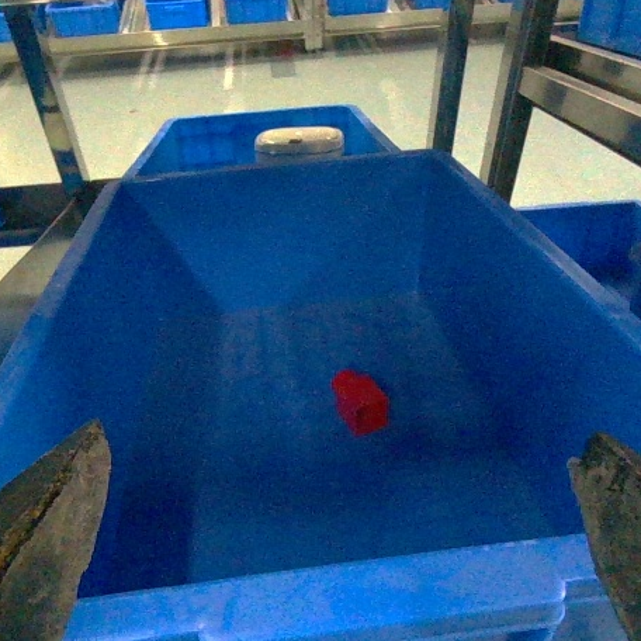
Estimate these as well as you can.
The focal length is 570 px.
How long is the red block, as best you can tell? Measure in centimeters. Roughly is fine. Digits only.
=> 6
